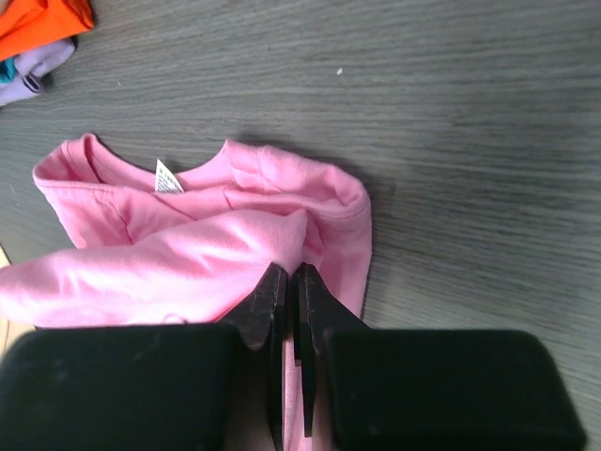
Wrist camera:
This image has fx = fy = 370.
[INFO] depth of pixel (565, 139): 10.2 centimetres
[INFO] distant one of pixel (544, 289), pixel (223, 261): pixel (223, 261)
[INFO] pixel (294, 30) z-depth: 14.1 centimetres
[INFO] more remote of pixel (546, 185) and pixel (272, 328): pixel (546, 185)
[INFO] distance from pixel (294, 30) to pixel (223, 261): 9.9 centimetres
